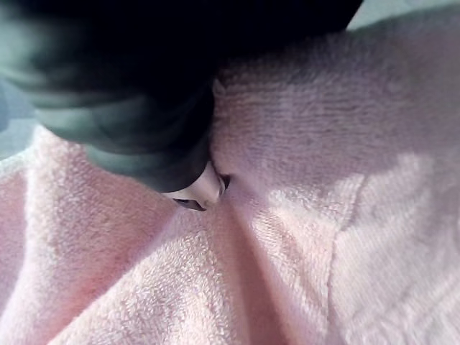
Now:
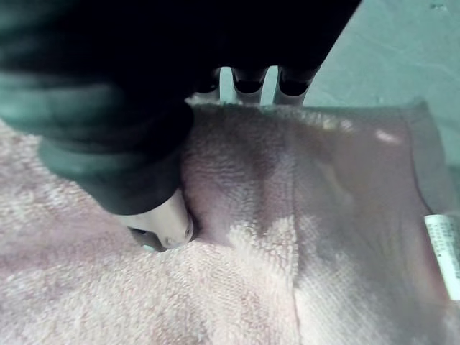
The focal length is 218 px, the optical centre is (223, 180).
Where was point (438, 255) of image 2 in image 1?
out of view
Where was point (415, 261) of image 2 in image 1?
out of view
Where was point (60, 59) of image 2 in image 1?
on the gripper
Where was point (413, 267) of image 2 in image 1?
out of view
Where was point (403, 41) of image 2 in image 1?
out of view
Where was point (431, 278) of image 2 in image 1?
out of view
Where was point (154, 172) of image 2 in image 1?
on the gripper
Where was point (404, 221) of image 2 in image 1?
out of view
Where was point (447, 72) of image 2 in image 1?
out of view
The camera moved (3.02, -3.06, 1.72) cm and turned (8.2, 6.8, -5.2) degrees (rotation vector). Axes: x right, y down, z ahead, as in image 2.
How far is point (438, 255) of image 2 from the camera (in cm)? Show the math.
Match in image 1: out of view, so can't triangulate
Depth ~ 11.0 cm
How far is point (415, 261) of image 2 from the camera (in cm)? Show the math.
Match in image 1: out of view, so can't triangulate
Depth ~ 11.8 cm
